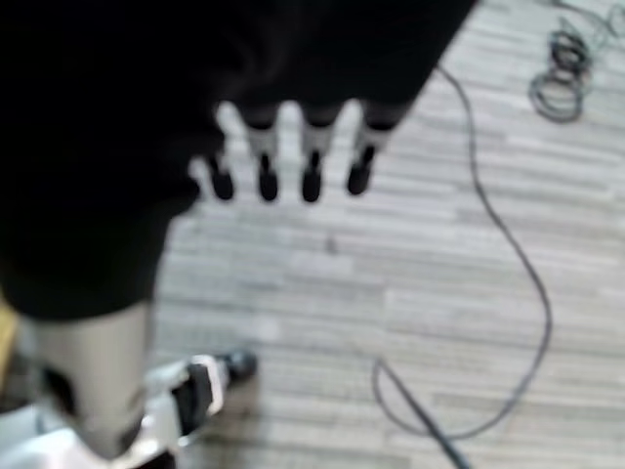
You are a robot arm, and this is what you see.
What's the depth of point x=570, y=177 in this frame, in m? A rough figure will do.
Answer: 0.73m
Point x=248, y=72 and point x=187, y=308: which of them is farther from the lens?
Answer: point x=187, y=308
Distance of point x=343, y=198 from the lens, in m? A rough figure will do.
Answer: 0.68m
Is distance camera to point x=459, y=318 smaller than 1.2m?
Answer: yep
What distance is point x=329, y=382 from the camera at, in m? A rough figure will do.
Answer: 0.57m
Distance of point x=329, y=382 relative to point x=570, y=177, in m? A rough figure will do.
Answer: 0.74m
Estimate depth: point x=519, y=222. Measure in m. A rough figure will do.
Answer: 0.69m
